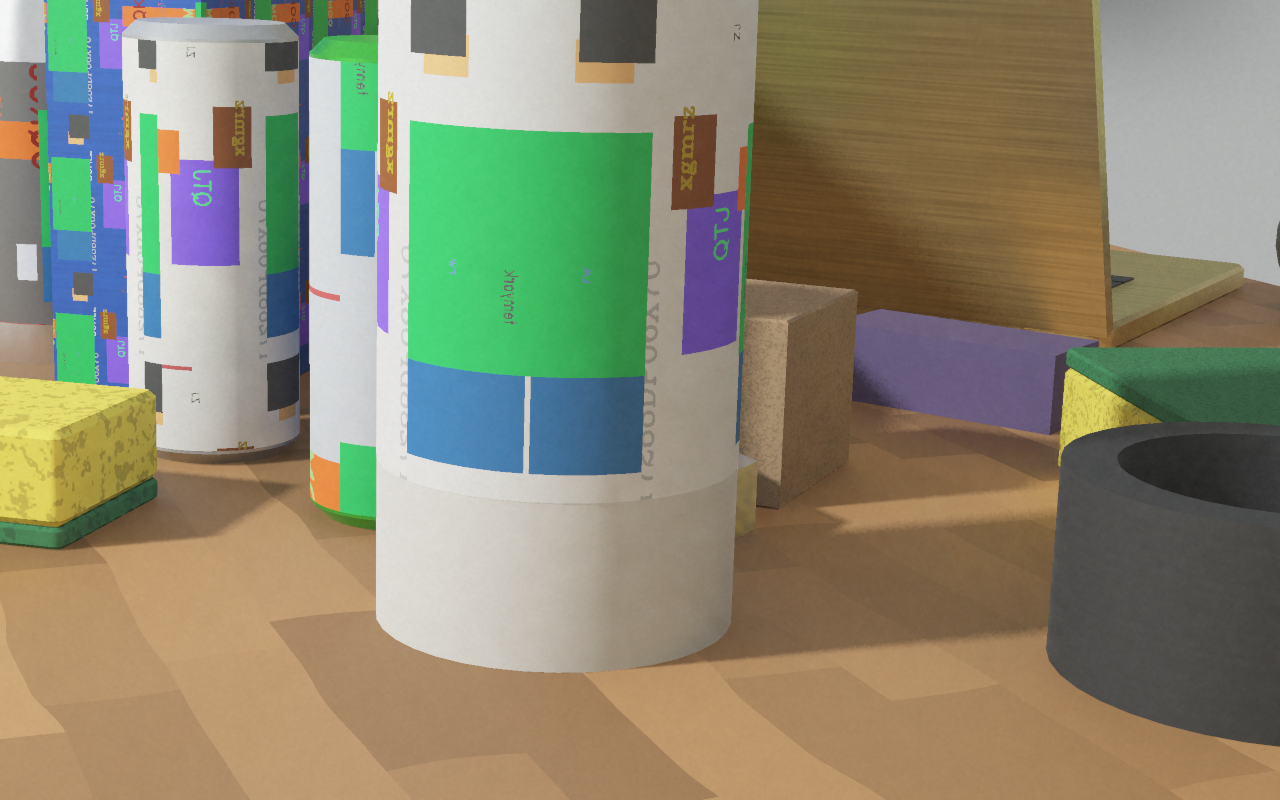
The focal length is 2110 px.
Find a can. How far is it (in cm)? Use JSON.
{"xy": [213, 233], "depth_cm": 63.3}
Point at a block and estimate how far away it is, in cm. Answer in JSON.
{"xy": [962, 369], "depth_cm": 74.2}
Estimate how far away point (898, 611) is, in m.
0.53
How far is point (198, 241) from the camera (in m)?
0.63
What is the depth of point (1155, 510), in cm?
45.5
